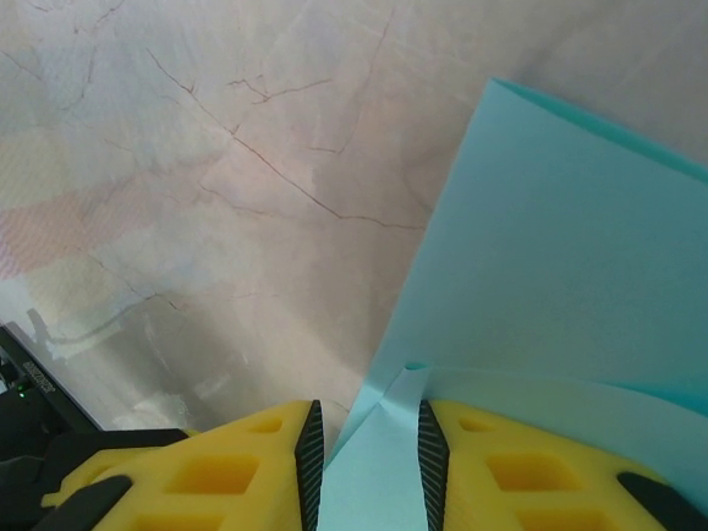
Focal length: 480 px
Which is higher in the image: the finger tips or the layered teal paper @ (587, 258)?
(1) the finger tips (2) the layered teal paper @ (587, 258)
2
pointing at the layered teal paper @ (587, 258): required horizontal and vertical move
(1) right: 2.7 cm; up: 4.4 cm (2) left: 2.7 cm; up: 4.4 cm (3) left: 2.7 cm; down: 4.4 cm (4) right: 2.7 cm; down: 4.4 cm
1
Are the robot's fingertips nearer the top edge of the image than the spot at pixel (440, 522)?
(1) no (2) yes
2
